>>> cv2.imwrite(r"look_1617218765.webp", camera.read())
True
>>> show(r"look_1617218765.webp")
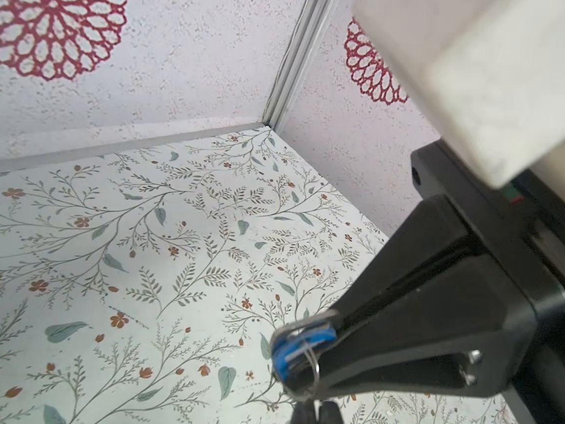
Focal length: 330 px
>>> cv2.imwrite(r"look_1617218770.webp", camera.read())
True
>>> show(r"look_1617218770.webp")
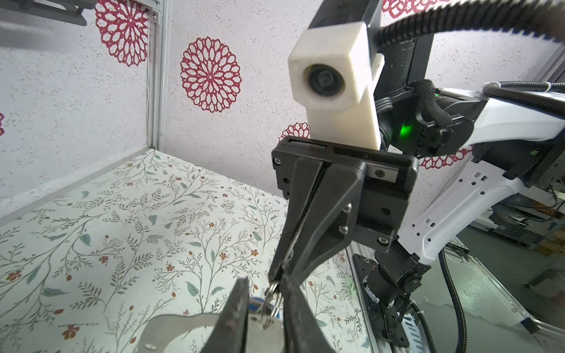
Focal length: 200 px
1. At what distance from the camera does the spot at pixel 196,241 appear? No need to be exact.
~448mm.
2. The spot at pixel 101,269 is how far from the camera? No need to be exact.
~345mm.
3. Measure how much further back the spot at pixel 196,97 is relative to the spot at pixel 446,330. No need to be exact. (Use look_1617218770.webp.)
~218mm.
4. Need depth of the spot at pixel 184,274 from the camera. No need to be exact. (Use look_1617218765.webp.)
~430mm.
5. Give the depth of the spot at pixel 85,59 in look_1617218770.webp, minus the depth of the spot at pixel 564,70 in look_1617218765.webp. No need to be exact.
413mm.
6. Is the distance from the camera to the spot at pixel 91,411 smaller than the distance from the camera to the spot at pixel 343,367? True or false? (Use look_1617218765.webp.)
False.
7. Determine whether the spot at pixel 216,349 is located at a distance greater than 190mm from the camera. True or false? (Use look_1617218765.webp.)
True.
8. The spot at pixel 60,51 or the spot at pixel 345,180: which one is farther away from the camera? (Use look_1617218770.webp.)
The spot at pixel 60,51.
